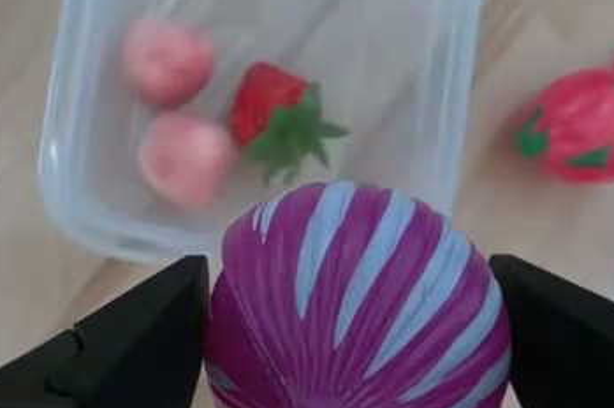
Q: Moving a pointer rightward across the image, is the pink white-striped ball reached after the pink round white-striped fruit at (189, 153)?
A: yes
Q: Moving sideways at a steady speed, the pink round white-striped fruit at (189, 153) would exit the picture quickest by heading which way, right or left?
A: left
